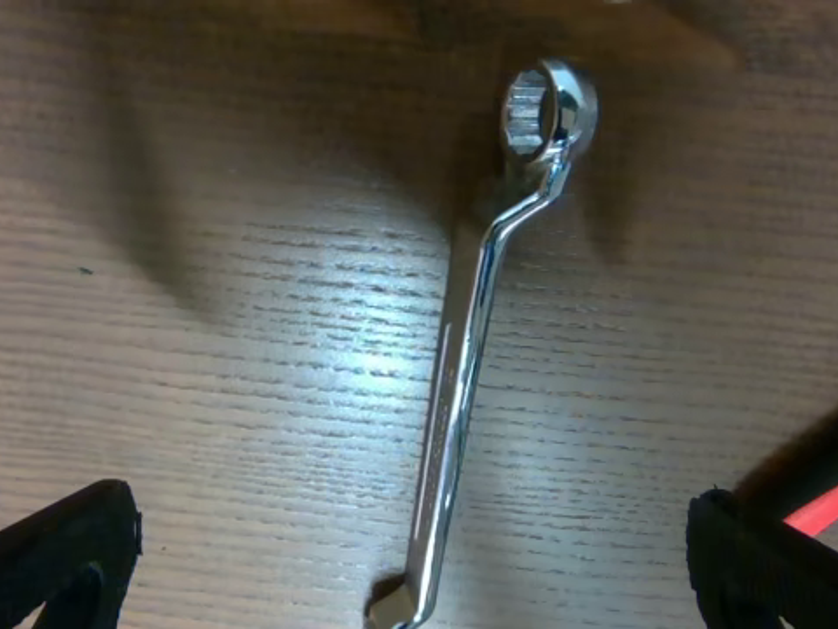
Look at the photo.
The alignment correction needed for the wrench in the gripper frame is 2.4 cm to the right and 5.9 cm up.
Moving straight along its axis, the tool tip reaches the level of the wrench after 3.3 cm.
